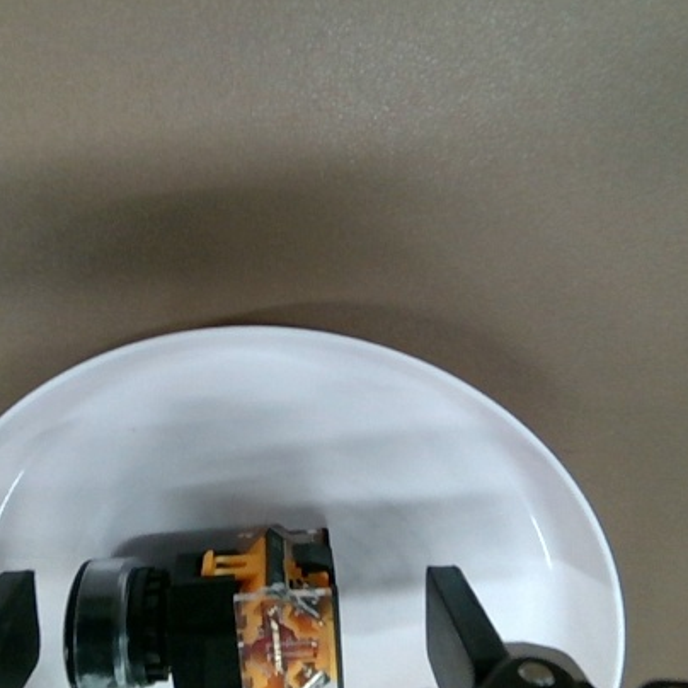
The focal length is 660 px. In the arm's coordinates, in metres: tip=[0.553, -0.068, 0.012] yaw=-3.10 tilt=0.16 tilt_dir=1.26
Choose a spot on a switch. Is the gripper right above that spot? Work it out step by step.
Switch: at (212, 636)
Where the gripper would land: (231, 576)
Offset right in the picture: about -0.004 m
Offset up in the picture: about -0.010 m
Picture right, in the arm's axes = (cos(yaw), sin(yaw)) = (cos(-3.10), sin(-3.10)) = (-0.999, -0.042)
Picture up, in the arm's axes = (-sin(yaw), cos(yaw)) = (0.042, -0.999)
Move = offset right * picture right + offset up * picture up = -0.004 * (-0.999, -0.042) + (-0.010) * (0.042, -0.999) = (0.004, 0.010) m
Goal = tip + move = (0.553, -0.068) + (0.004, 0.010) = (0.557, -0.058) m
Distance to move = sqrt(0.004^2 + 0.010^2) = 0.011 m
Lined up (within 0.02 m)? 0.011 < 0.02, so yes
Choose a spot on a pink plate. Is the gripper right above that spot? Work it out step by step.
Pink plate: at (237, 421)
Where the gripper would land: (231, 576)
Offset right in the picture: about 0.000 m
Offset up in the picture: about 0.035 m
Picture right, in the arm's axes = (cos(yaw), sin(yaw)) = (cos(-3.10), sin(-3.10)) = (-0.999, -0.042)
Picture up, in the arm's axes = (-sin(yaw), cos(yaw)) = (0.042, -0.999)
Move = offset right * picture right + offset up * picture up = 0.000 * (-0.999, -0.042) + 0.035 * (0.042, -0.999) = (0.001, -0.035) m
Goal = tip + move = (0.553, -0.068) + (0.001, -0.035) = (0.554, -0.103) m
Distance to move = sqrt(0.001^2 + (-0.035)^2) = 0.035 m
Lined up (within 0.02 m)? 0.035 >= 0.02, so no
